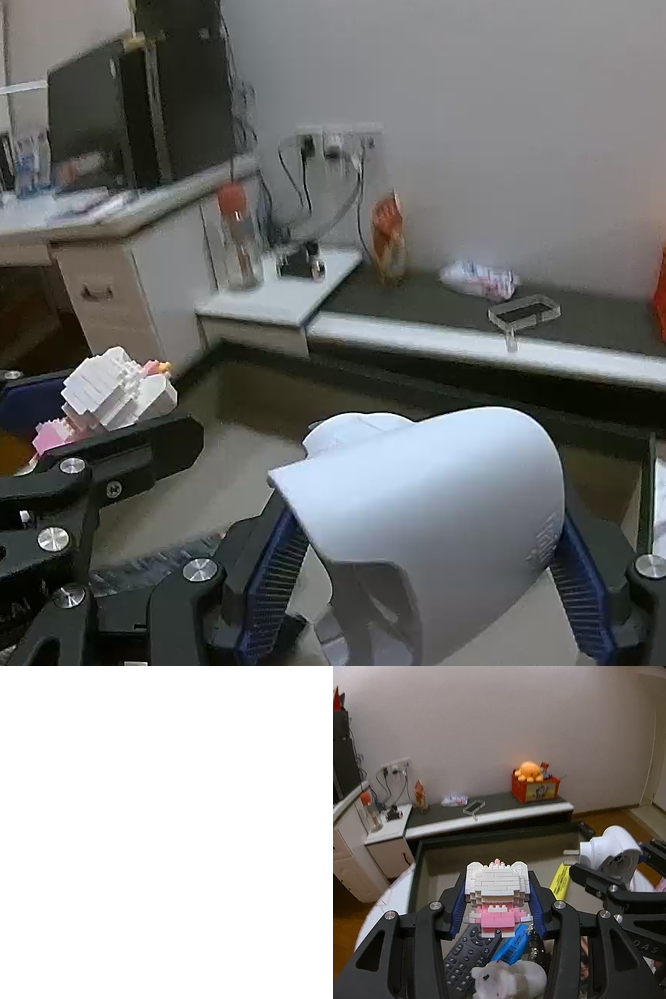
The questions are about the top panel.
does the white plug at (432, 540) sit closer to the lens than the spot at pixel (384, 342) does Yep
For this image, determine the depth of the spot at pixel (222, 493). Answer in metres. 0.267 m
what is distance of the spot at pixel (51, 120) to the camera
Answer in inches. 52.0 in
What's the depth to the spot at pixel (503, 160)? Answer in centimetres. 101.5 cm
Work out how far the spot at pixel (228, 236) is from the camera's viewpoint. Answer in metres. 1.100 m
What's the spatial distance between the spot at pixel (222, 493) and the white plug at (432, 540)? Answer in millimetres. 217 mm
